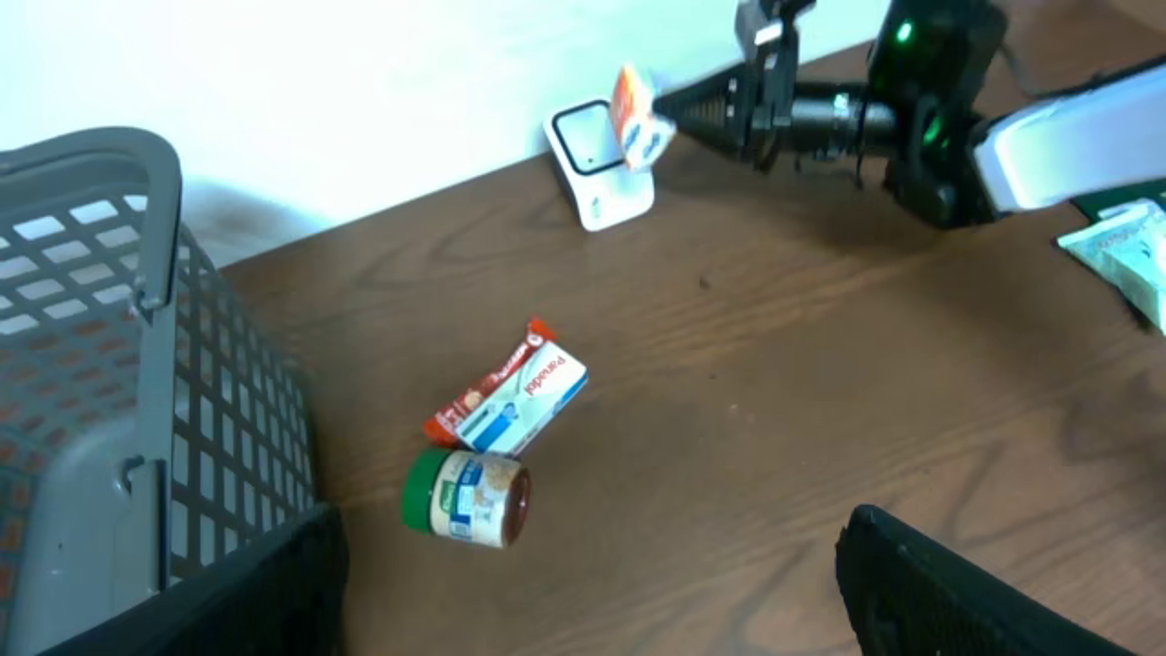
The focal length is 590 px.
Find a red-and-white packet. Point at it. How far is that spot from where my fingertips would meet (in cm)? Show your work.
Where the fingertips would meet: at (582, 538), depth ≈ 9.5 cm
Red-and-white packet: at (443, 425), depth ≈ 53.9 cm
Ahead = object depth - fingertip depth = 53.9 - 9.5 = 44.4 cm
Right of the fingertips ≈ -13.1 cm
Down from the fingertips ≈ 5.4 cm
Distance = sqrt(ahead^2 + right^2 + down^2) = sqrt(44.4^2 + (-13.1)^2 + 5.4^2) = 46.6 cm
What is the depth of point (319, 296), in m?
0.652
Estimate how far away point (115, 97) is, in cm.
51.9
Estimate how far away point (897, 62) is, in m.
0.398
